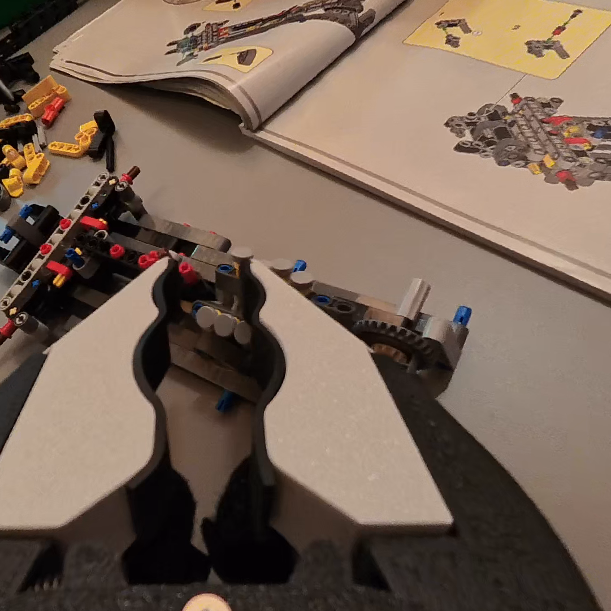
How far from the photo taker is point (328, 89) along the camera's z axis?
27.0 cm

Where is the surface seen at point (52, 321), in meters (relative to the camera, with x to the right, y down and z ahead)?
(-0.125, 0.007, 0.203)

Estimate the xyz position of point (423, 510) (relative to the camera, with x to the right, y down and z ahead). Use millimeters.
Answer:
(15, 29, 69)

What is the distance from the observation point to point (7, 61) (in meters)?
0.361

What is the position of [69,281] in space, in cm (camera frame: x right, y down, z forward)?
(-11.3, -1.2, 19.8)

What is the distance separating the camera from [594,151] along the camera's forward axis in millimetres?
219

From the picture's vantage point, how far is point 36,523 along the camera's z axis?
5.7 cm

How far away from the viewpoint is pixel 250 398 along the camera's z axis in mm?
169

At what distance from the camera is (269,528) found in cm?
14.9

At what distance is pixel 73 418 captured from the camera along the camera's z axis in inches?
2.86

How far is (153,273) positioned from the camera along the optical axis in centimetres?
11.6

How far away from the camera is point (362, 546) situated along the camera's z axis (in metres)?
0.065

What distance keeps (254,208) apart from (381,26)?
0.498ft
